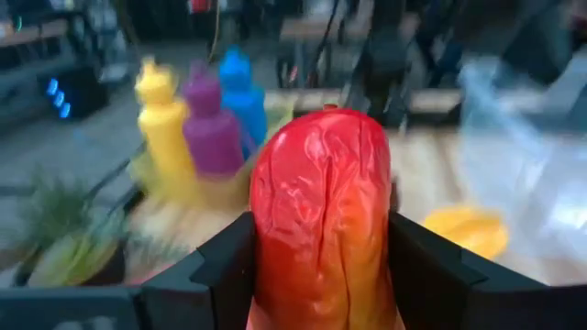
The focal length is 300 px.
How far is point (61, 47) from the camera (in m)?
3.232
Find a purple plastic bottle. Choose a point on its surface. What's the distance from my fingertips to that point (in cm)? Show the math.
Where the fingertips would meet: pixel (323, 219), depth ≈ 11.0 cm
Purple plastic bottle: pixel (211, 125), depth ≈ 37.0 cm
Ahead = object depth - fingertip depth = 37.0 - 11.0 = 26.0 cm
Right of the fingertips ≈ -11.5 cm
Down from the fingertips ≈ -7.2 cm
Straight-line distance = √(ahead² + right² + down²) = √(26.0² + (-11.5)² + (-7.2)²) = 29.3 cm
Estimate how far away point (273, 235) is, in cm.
9.0
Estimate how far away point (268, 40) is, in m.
4.676
